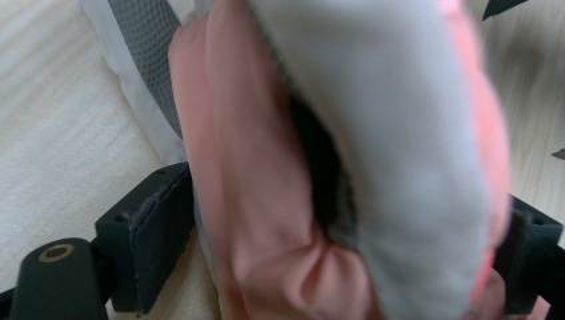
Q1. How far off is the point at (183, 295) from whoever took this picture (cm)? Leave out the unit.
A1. 10.1

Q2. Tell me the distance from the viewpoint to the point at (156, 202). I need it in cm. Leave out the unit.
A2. 6.9

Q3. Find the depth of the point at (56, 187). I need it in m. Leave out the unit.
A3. 0.095

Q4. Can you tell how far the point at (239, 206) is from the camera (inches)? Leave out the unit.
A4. 2.4

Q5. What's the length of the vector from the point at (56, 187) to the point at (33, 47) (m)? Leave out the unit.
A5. 0.051

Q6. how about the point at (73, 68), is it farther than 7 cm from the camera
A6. Yes.

